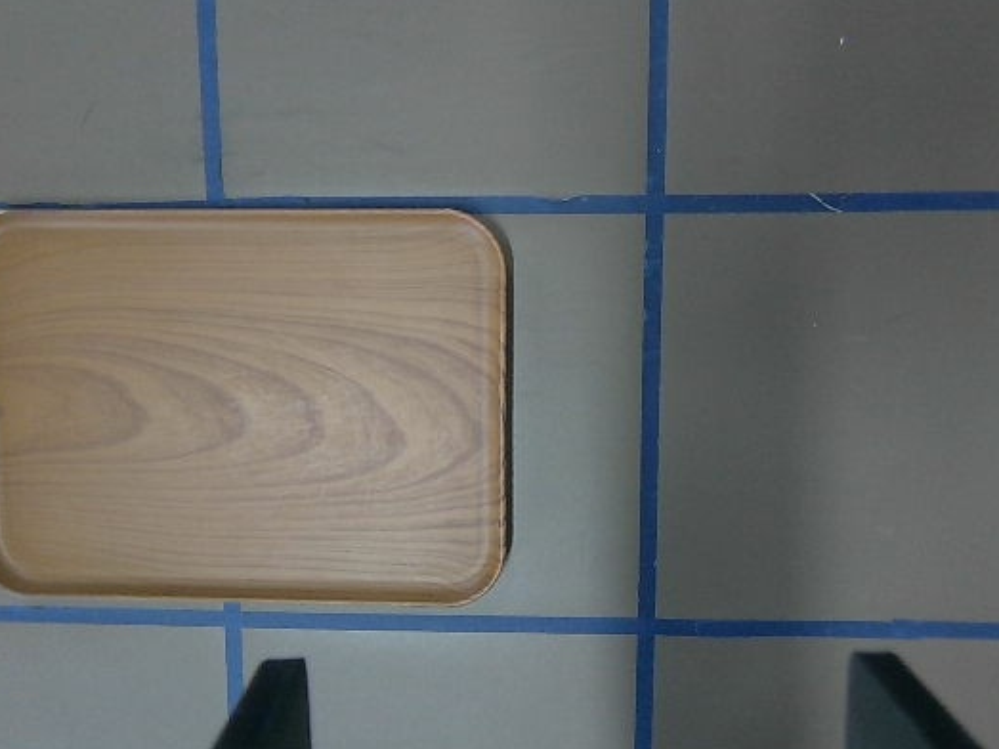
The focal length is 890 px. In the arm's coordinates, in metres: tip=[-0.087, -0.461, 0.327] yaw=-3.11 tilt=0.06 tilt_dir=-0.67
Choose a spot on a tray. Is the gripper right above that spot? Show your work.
Tray: pixel (233, 406)
Where the gripper would land: (557, 415)
Error right in the picture ≈ -0.186 m
Error up in the picture ≈ 0.010 m
Picture right, in the arm's axes = (cos(yaw), sin(yaw)) = (cos(-3.11), sin(-3.11)) = (-1.000, -0.032)
Picture up, in the arm's axes = (-sin(yaw), cos(yaw)) = (0.032, -1.000)
Move = error right × picture right + error up × picture up = -0.186 × (-1.000, -0.032) + 0.010 × (0.032, -1.000) = (0.186, -0.004) m
New position = tip + move = (-0.087, -0.461) + (0.186, -0.004) = (0.099, -0.465) m
Distance to move = √(0.186² + (-0.004)²) = 0.186 m
Lined up (within 0.02 m)? 0.186 ≥ 0.02, so no
